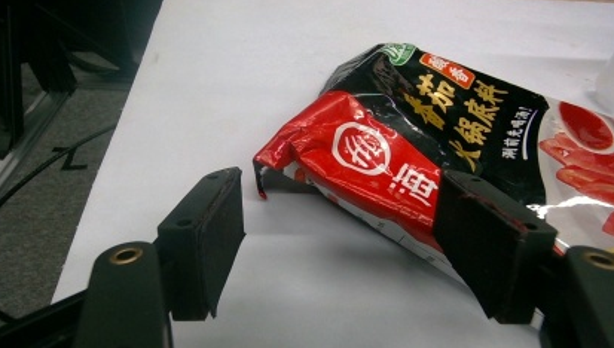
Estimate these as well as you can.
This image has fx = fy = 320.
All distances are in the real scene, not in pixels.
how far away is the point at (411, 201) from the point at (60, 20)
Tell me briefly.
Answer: About 1.316 m.
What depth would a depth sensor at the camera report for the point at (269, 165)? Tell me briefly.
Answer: Looks like 0.123 m.
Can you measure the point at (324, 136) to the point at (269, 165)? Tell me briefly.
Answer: 0.026 m or so.
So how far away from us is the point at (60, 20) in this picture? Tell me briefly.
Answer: 1.019 m, roughly.
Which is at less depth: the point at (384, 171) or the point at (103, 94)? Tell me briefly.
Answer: The point at (384, 171) sits closer.
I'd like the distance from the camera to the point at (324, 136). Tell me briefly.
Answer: Depth: 0.130 m.
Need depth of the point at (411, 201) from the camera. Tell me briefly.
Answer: The point at (411, 201) sits about 0.122 m away.
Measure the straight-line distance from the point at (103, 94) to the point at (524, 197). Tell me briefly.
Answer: The distance is about 1.326 m.
